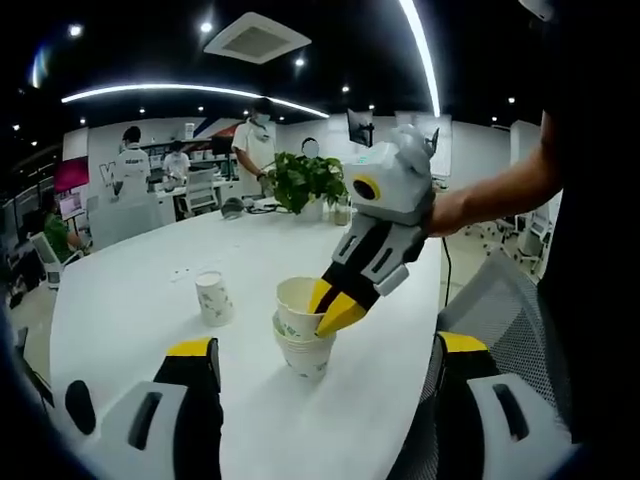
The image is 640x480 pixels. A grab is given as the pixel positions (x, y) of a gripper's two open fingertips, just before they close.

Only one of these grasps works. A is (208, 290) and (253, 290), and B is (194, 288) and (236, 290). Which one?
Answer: B

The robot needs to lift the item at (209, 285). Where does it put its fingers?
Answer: [[193, 298], [232, 288]]

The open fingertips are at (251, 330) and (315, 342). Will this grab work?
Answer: No

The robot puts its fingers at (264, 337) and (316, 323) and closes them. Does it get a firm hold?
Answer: Yes

